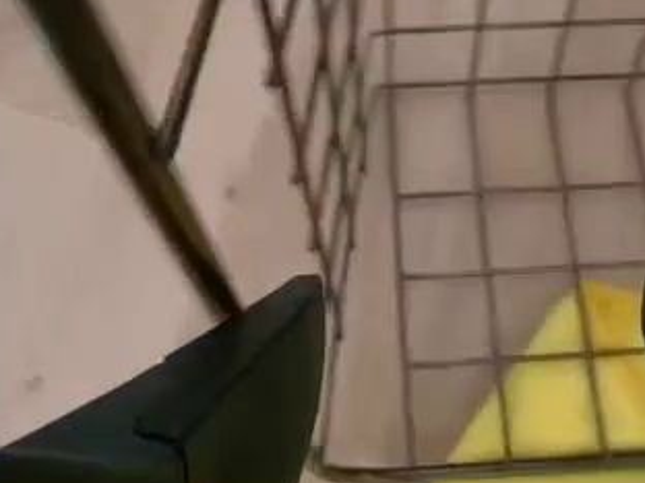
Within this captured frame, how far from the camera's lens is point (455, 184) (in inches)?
9.01

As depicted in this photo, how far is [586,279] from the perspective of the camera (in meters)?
0.219

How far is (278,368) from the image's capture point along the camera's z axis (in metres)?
0.089

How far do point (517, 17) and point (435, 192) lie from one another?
0.075 metres

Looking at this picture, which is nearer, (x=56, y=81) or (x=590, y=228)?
(x=590, y=228)

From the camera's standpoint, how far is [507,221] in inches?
8.86

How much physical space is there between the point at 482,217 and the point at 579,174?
3.8 centimetres

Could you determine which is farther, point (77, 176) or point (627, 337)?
point (77, 176)

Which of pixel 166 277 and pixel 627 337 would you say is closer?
pixel 627 337

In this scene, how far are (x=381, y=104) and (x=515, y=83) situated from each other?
0.162 feet

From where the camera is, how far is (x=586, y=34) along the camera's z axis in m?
0.234

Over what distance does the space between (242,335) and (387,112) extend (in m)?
0.165

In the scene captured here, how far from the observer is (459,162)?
0.230 metres

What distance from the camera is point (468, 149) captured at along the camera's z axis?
0.757 ft

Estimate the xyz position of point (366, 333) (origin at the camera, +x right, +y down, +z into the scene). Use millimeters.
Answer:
(15, 30, 224)

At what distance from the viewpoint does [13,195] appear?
0.243 m

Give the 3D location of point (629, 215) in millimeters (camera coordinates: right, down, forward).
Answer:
(107, -9, 221)
